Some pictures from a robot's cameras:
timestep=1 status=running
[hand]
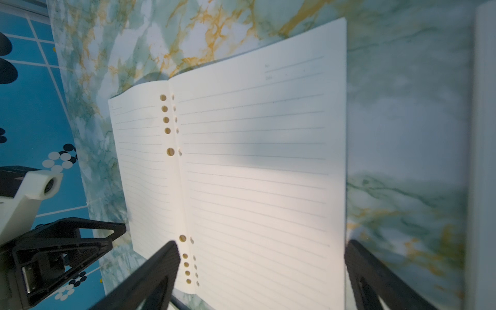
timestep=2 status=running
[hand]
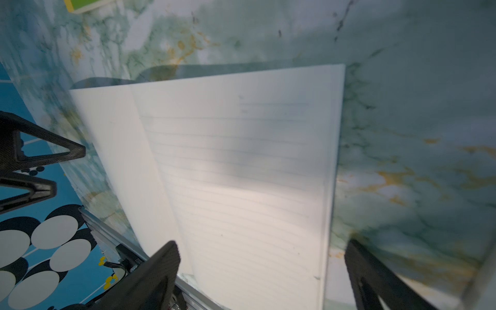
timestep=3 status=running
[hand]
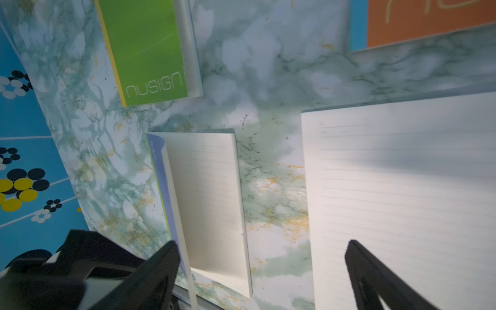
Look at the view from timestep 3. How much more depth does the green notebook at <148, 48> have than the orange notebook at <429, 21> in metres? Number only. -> 0.094
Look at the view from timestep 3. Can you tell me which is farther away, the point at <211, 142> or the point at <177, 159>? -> point at <177, 159>
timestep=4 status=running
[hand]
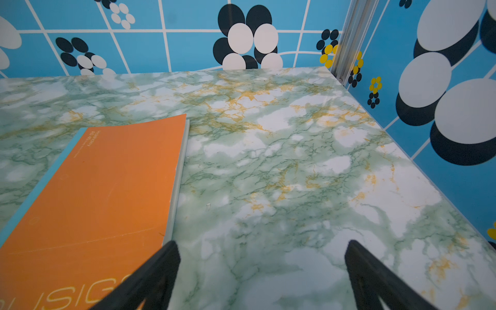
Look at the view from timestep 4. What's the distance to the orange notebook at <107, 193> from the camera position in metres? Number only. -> 0.184
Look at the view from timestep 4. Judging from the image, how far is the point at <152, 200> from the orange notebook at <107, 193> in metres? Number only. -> 0.050
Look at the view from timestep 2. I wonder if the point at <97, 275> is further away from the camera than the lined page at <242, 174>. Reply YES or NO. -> YES
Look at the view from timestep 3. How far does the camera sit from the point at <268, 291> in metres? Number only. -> 0.211
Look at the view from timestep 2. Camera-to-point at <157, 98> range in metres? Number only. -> 0.123
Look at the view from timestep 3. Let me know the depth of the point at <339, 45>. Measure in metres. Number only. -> 0.123
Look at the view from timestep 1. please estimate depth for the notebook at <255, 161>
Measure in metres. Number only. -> 0.123
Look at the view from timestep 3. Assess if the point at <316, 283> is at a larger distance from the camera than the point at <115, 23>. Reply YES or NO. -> NO
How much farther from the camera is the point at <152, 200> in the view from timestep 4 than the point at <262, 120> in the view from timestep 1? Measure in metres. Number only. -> 0.067
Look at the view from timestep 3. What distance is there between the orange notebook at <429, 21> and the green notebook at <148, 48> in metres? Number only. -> 0.242
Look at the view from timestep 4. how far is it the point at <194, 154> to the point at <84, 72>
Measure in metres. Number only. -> 0.367
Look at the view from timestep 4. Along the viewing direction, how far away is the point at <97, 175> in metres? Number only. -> 0.198
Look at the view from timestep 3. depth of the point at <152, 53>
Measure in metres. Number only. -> 0.192
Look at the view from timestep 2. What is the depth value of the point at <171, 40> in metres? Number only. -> 0.105
